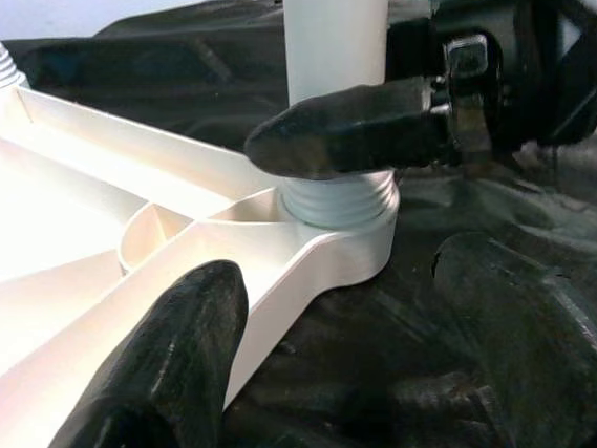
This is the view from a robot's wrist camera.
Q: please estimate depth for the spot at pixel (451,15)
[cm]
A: 12.9 cm.
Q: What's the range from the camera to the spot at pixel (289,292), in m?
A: 0.136 m.
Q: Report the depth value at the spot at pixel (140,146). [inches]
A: 9.0 in.
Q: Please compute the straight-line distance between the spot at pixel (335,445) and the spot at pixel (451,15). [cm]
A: 13.2 cm.
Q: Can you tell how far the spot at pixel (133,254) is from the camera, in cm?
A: 14.4 cm.
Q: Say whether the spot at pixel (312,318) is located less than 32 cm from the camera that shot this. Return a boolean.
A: True
